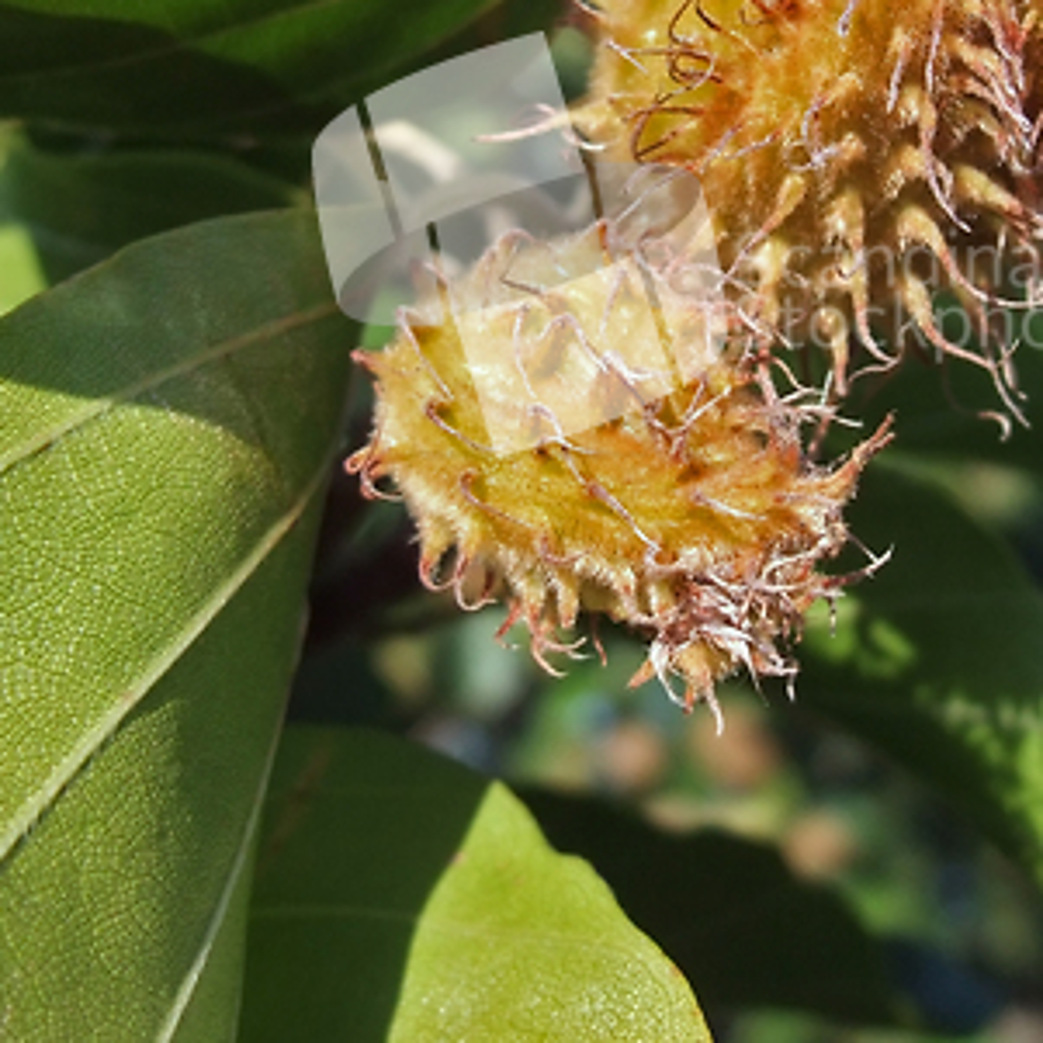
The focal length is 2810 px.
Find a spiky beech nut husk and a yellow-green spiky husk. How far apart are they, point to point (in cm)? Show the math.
Spiky beech nut husk: pixel (871, 53), depth ~ 11.1 cm
Yellow-green spiky husk: pixel (615, 486), depth ~ 11.0 cm
Offset in the image plane ~ 2.0 cm
Depth offset = 11.1 - 11.0 = 0.1 cm
Total distance = sqrt(offset in the image plane**2 + depth offset**2) = sqrt(2.0**2 + 0.1**2) = 2.0 cm
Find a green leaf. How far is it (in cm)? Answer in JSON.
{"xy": [985, 705], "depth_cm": 14.7}
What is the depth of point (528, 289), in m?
0.12
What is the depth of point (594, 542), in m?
0.11
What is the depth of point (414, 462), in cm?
11.2
